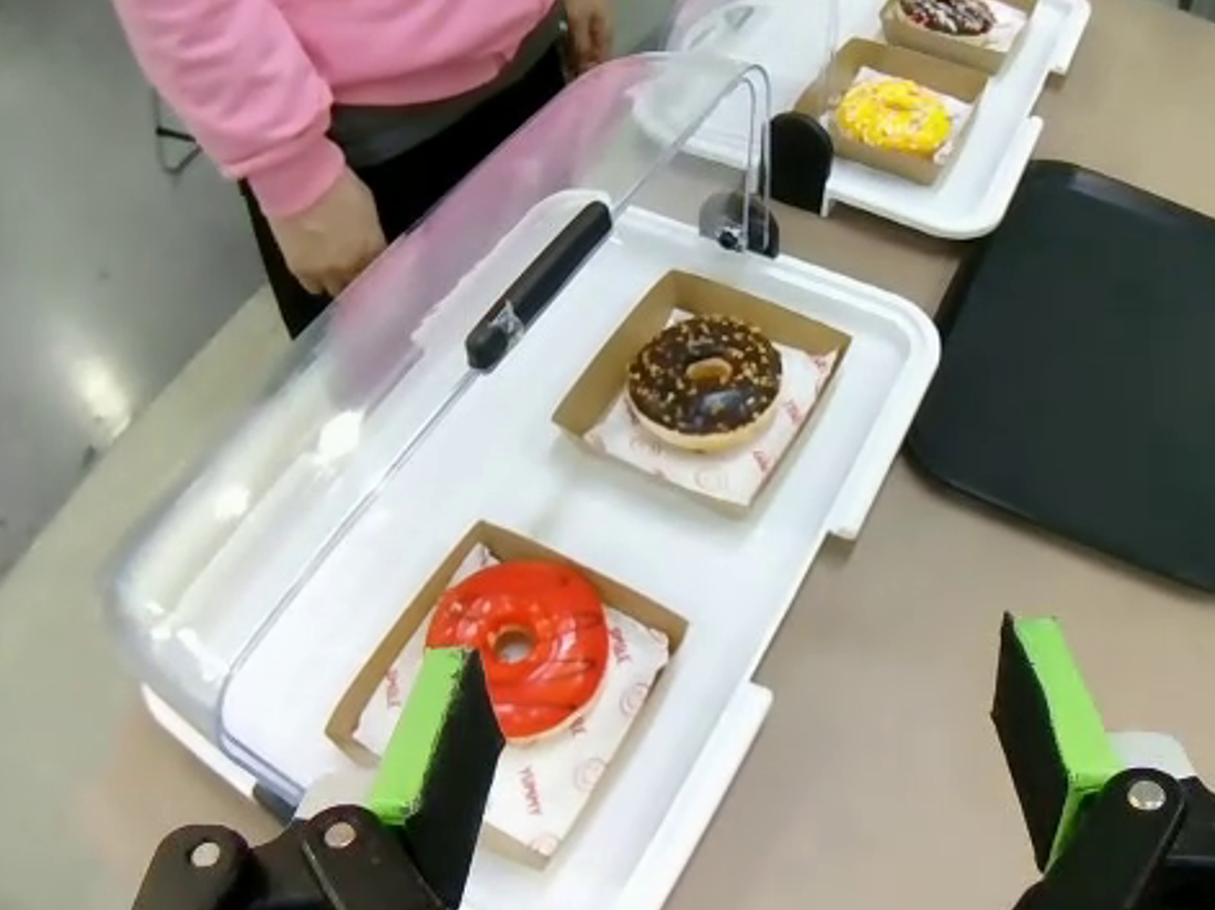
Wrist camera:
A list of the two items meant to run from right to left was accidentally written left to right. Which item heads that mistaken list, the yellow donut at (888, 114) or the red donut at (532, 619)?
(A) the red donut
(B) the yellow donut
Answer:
(A) the red donut
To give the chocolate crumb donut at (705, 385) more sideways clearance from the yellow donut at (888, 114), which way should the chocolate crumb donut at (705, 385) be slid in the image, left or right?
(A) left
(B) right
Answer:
(A) left
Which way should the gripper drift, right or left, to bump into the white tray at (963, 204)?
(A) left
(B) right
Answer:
(B) right
